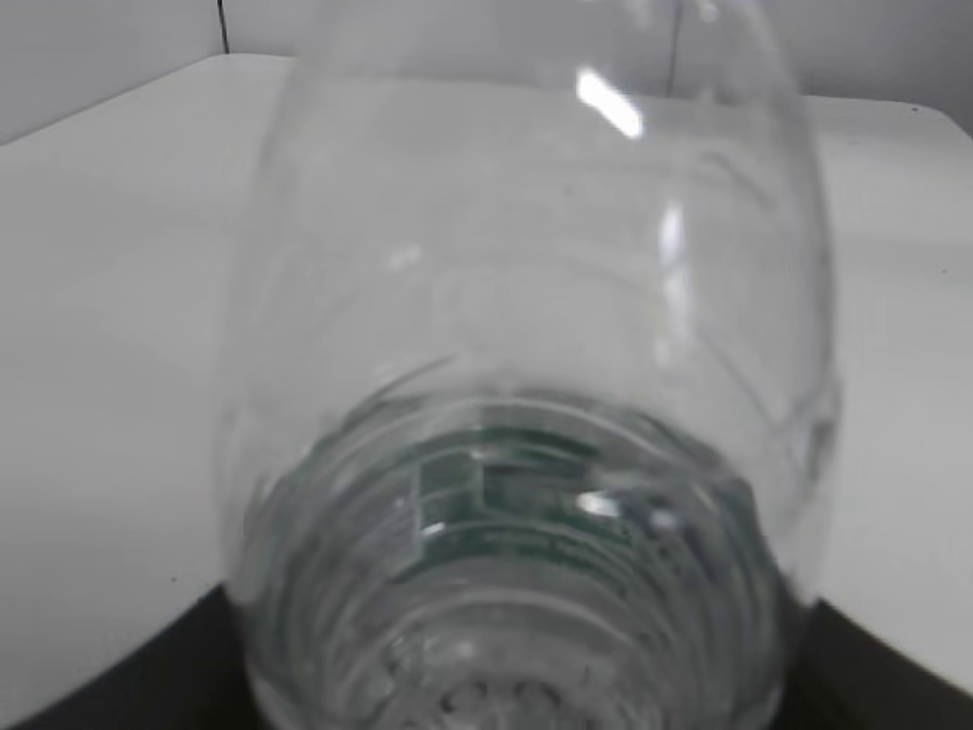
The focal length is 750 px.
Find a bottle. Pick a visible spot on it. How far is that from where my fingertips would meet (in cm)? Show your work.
Where the fingertips would meet: pixel (503, 561), depth ≈ 12.0 cm
Bottle: pixel (596, 265), depth ≈ 31.0 cm
Forward = object depth − fingertip depth = 31.0 − 12.0 = 19.0 cm
Right of the fingertips ≈ 4.3 cm
Down from the fingertips ≈ -6.6 cm
Straight-line distance = √(forward² + right² + down²) = √(19.0² + 4.3² + (-6.6)²) = 20.6 cm
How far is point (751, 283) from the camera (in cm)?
30.7
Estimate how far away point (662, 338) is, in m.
0.269
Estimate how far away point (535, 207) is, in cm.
35.2
